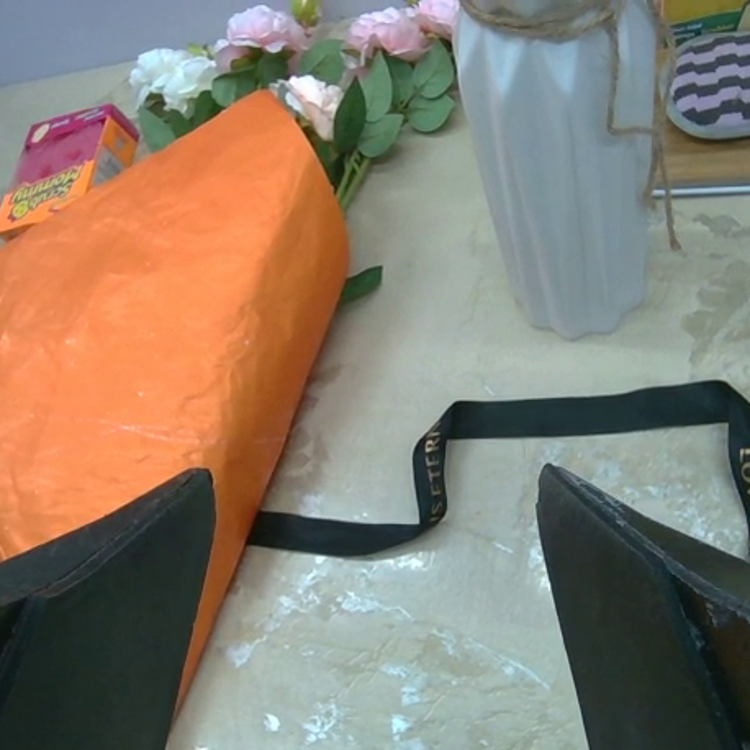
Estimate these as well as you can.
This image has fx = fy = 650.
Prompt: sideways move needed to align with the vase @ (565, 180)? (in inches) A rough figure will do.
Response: Looks like 3in to the right.

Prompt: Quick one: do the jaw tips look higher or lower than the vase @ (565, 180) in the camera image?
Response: In the camera image, the jaw tips appear lower than the vase @ (565, 180).

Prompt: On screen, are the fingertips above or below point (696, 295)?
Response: The fingertips appear below point (696, 295) in the photo.

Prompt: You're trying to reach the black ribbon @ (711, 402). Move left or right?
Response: I'd say right.

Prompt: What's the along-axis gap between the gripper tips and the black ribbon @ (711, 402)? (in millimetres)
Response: About 147mm, forward only.

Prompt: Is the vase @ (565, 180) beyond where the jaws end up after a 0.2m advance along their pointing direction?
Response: No

